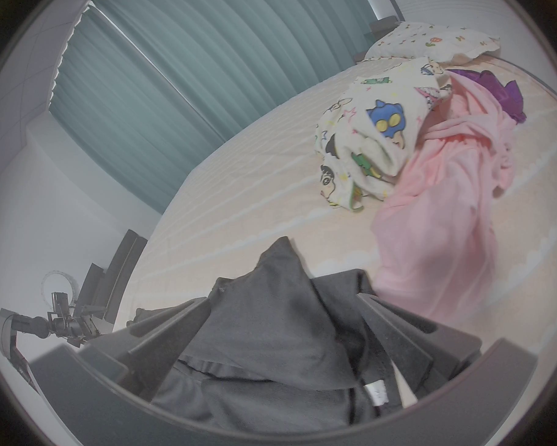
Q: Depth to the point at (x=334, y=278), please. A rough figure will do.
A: 13 cm
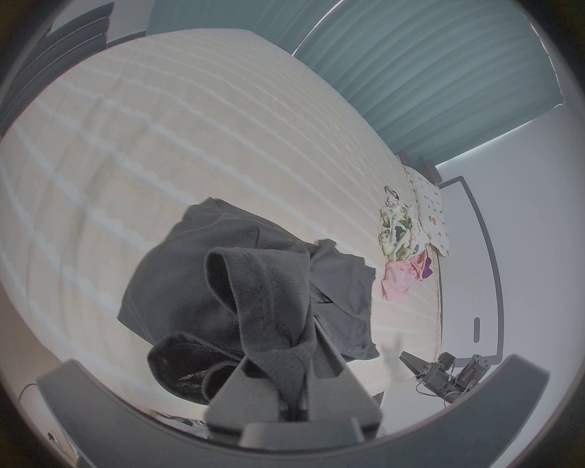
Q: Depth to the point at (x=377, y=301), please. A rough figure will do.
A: 36 cm
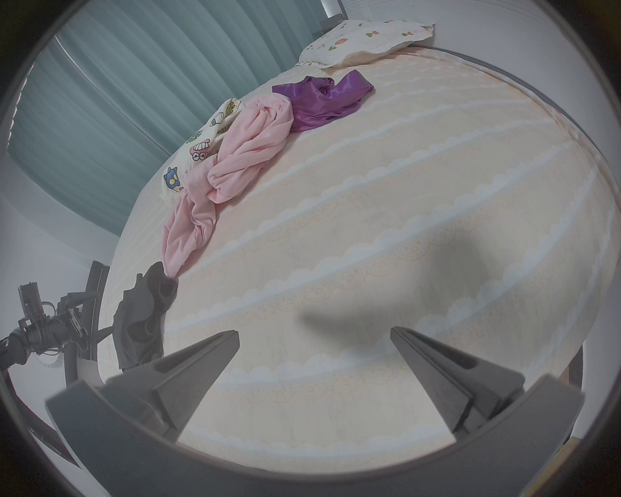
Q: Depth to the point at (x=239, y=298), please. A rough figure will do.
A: 17 cm
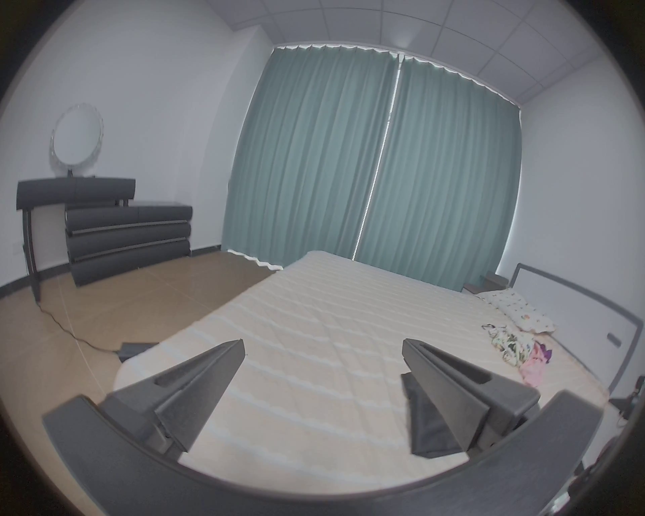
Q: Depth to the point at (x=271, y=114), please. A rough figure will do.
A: 163 cm
